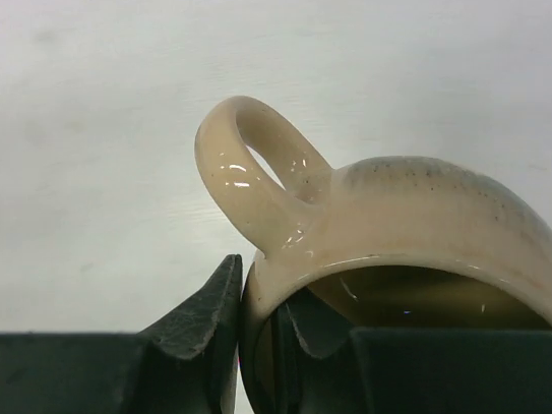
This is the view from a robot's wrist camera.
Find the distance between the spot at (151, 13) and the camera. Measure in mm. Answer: ~354 millimetres
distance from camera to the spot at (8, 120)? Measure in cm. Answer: ~38 centimetres
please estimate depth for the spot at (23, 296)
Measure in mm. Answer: ~357 millimetres
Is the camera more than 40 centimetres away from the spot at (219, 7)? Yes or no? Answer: No
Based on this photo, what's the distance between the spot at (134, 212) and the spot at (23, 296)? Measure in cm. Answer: ~14 centimetres
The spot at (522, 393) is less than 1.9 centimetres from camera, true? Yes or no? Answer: No
